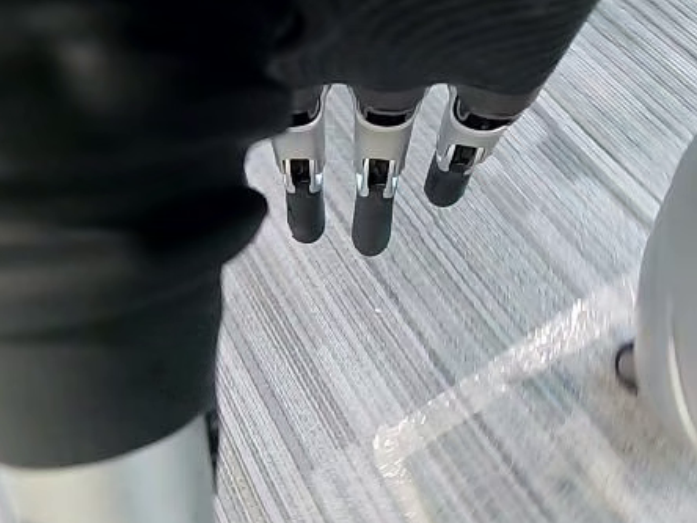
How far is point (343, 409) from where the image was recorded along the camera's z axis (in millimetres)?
614

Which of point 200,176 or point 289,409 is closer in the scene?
point 200,176

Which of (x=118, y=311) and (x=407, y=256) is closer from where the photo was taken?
(x=118, y=311)

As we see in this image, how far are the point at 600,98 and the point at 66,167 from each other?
62.8 cm

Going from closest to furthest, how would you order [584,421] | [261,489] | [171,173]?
[171,173], [584,421], [261,489]

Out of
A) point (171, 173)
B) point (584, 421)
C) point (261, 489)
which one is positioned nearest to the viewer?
point (171, 173)

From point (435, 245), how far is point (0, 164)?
57.5 centimetres

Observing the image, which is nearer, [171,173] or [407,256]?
[171,173]

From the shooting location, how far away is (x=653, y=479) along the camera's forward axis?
0.474 metres

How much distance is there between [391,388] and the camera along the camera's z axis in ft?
1.943

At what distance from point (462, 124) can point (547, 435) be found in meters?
0.480

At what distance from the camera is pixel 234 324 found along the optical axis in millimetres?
707

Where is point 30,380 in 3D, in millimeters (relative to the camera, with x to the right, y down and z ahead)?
(-32, 12, 48)

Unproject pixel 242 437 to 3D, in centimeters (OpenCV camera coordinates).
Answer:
(-15.0, 24.8, 67.1)

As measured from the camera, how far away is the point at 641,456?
48.1cm

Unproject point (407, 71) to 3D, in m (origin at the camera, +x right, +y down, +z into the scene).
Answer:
(0.010, -0.031, 0.077)

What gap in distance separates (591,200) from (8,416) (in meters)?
0.582

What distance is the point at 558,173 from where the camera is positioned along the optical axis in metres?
0.555

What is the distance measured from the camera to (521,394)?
0.532m

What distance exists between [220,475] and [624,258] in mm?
590

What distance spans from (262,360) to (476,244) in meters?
0.336

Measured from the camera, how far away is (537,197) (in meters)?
0.559

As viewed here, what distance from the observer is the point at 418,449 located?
0.566 metres
